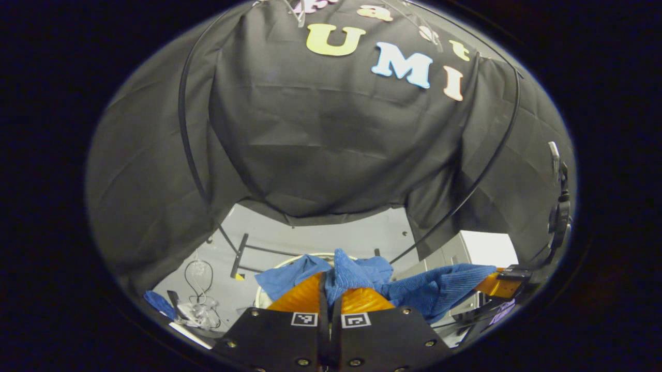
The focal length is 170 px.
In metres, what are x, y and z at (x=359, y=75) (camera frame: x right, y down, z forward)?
(0.149, -0.671, 0.655)

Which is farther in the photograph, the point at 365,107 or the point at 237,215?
the point at 237,215

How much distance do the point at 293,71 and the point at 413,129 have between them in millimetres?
750

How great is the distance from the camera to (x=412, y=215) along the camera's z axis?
1271mm

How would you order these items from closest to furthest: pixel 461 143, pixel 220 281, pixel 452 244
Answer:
1. pixel 452 244
2. pixel 220 281
3. pixel 461 143

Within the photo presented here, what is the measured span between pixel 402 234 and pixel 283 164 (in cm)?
100.8

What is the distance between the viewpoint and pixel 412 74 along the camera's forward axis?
621 mm

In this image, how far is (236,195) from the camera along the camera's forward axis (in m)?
0.949

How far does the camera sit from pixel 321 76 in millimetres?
648

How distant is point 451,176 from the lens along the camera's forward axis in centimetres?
101.9

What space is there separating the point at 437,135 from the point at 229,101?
1.264m

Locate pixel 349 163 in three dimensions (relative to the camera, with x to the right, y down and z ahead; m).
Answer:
(0.104, -0.160, 0.892)

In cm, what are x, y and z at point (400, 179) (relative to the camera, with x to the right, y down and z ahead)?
(48.1, -7.1, 106.8)

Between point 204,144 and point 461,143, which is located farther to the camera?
point 461,143

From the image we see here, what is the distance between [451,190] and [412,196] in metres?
0.348

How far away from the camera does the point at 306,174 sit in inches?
35.62

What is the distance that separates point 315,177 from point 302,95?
1.684ft

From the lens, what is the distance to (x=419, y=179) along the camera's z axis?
108.0cm

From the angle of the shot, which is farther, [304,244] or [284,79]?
[304,244]

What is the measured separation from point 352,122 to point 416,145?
437mm

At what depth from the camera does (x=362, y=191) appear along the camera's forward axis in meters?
1.023

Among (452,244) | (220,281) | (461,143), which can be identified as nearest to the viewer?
(452,244)

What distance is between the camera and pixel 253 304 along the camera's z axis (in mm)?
558
